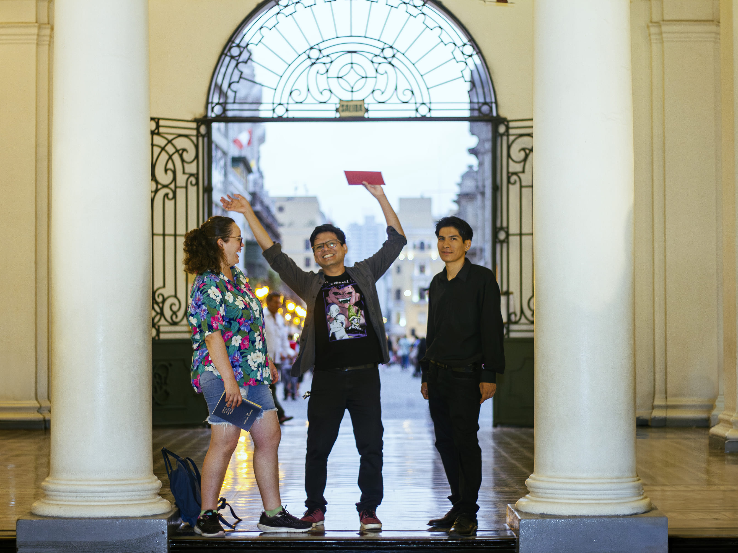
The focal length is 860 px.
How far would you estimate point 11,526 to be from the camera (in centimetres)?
514

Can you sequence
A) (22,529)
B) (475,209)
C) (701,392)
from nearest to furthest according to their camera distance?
1. (22,529)
2. (701,392)
3. (475,209)

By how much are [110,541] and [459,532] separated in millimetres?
1963

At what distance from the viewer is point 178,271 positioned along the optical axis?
11.4 m

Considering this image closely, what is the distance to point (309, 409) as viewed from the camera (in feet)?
17.5

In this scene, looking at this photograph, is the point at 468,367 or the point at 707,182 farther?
the point at 707,182

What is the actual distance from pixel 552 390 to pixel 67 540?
9.37 ft

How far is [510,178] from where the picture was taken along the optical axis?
1124cm

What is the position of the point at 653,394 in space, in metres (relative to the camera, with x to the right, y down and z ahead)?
(3.52, 1.47, 10.73)

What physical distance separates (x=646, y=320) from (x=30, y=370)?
25.0 feet

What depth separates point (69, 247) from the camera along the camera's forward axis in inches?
195

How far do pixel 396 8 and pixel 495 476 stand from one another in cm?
656

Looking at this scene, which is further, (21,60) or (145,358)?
(21,60)

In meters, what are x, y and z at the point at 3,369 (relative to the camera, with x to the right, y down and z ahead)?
(-4.52, 1.15, 10.55)

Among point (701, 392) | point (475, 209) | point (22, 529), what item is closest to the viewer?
point (22, 529)

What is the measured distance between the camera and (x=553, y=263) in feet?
16.4

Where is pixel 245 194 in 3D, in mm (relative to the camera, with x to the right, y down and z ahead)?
(-8048, -5350, 55979)

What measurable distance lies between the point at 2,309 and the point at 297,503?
609 centimetres

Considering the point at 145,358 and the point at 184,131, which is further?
the point at 184,131

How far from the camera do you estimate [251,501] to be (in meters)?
6.14

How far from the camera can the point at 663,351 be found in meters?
10.7

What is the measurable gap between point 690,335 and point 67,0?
27.1 feet

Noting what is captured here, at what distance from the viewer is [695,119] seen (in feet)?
34.9
